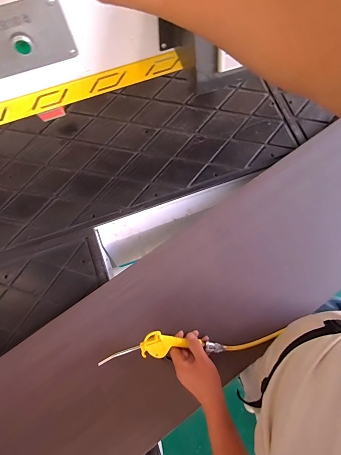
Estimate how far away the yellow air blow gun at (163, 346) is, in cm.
57.1
